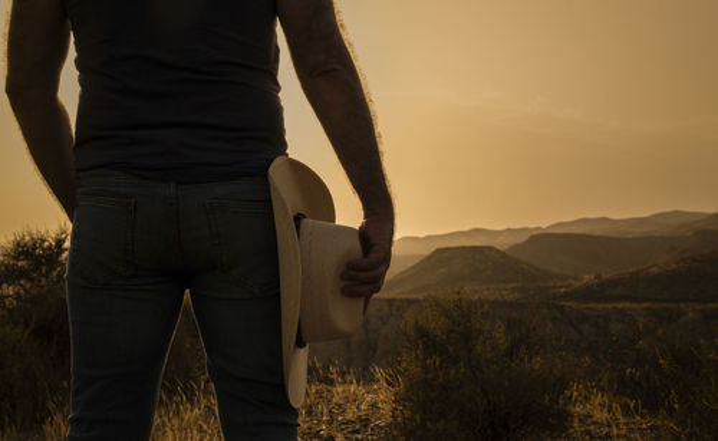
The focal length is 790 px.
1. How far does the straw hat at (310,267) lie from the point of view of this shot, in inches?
It's roughly 46.4 in from the lens.
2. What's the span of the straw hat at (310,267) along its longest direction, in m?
I make the straw hat at (310,267) about 0.360 m.
